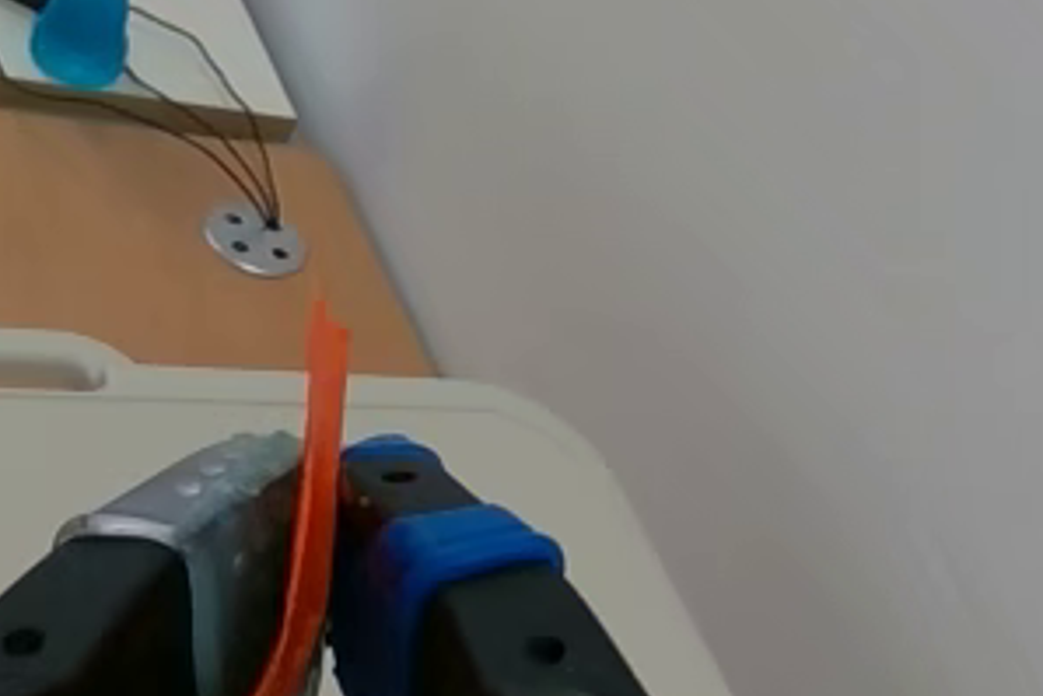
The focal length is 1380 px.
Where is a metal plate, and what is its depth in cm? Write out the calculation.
Location: (264, 250)
Edge pixels: (204, 222), (301, 263)
Apparent size = sqrt((301 - 204)**2 + (263 - 222)**2) = 105 px
Real size ~ 7.3 cm
Depth = focal length * real size / apparent size = 1380 * 7.3 / 105 = 95.9 cm
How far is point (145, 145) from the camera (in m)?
0.989
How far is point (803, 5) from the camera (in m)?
0.682
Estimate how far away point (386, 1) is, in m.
1.005
